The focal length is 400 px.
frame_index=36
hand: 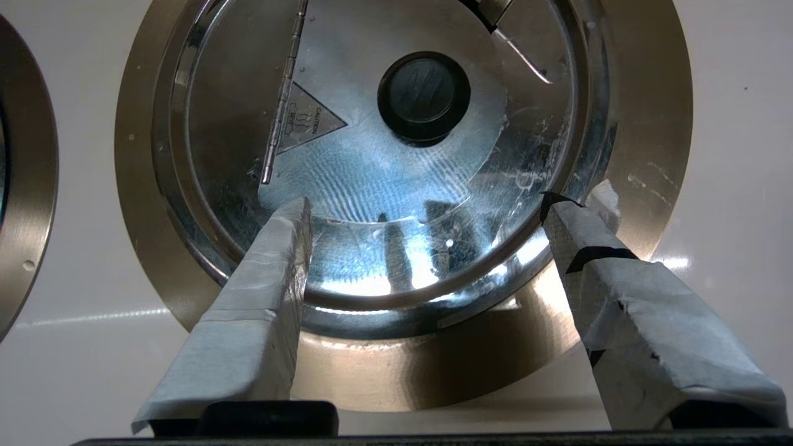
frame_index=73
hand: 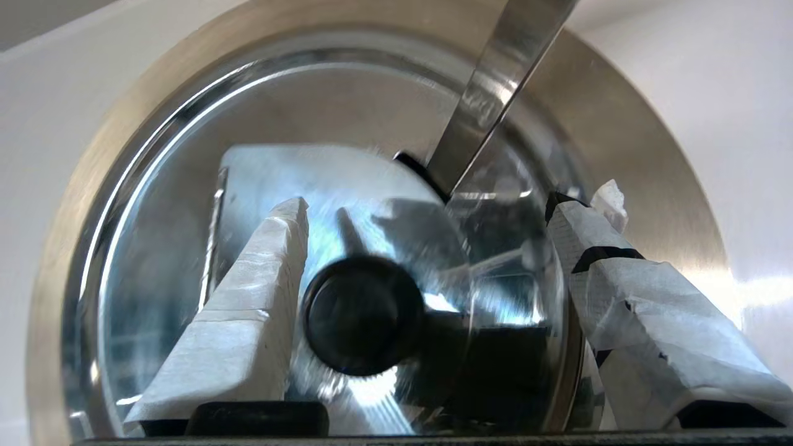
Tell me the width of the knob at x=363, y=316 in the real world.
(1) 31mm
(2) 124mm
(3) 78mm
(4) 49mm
1
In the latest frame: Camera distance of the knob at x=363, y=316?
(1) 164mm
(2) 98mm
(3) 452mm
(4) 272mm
2
